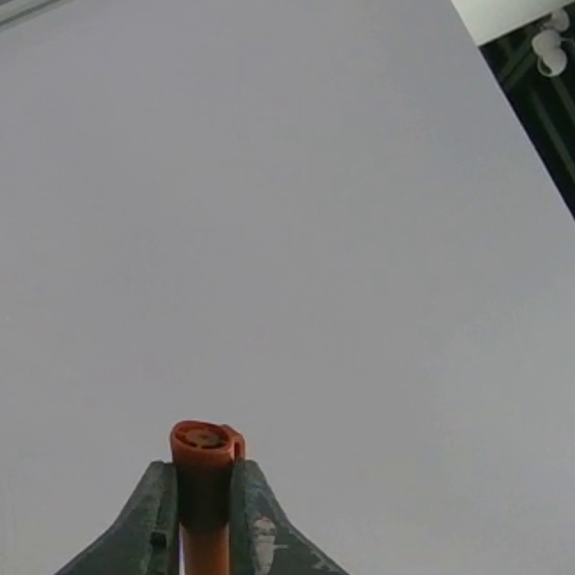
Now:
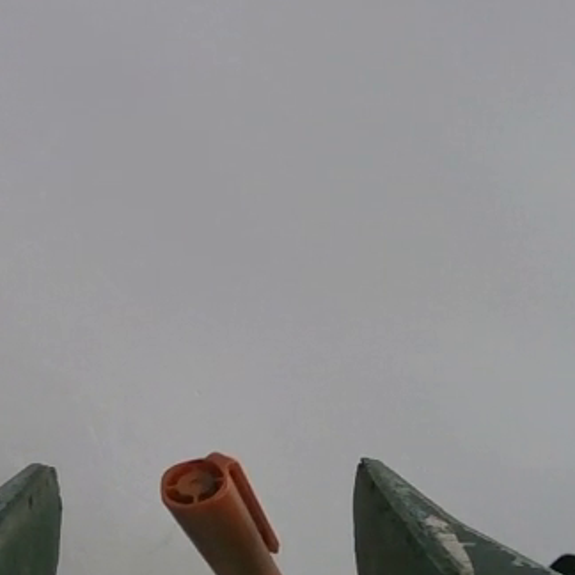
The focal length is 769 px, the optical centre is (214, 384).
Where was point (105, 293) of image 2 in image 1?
[65, 388]
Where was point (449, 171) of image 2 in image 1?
[400, 377]
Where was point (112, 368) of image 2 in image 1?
[49, 459]
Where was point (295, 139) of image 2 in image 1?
[278, 308]
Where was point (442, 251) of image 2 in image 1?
[377, 443]
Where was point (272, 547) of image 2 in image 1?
moved
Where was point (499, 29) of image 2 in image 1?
[467, 277]
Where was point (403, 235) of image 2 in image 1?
[348, 419]
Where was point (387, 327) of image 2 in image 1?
[313, 496]
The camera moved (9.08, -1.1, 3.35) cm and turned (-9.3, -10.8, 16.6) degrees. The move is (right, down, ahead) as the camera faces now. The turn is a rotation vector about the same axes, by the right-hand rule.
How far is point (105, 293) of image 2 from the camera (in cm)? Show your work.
Same point in image 1: (65, 388)
Lens distortion: small
Corrected for the turn = (65, 388) rotated by (9.3, 10.8, -16.6) degrees = (199, 286)
Parallax in x = 199 - 105 = 94 px
Pixels from centre = 199 - 214 = -15 px
Depth = (focal length * move right - pixels from centre * move ahead) / parallax = (769 * 9.08 - (-15) * 3.35) / 94 = (6982.52 - (-50.25)) / 94 = 7032.77 / 94 = 74.8 cm
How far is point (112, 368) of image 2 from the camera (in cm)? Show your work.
Same point in image 1: (49, 459)
Lens distortion: small
Corrected for the turn = (49, 459) rotated by (9.3, 10.8, -16.6) degrees = (205, 357)
Parallax in x = 205 - 112 = 93 px
Pixels from centre = 205 - 214 = -9 px
Depth = (focal length * move right - pixels from centre * move ahead) / parallax = (769 * 9.08 - (-9) * 3.35) / 93 = (6982.52 - (-30.15)) / 93 = 7012.67 / 93 = 75.4 cm
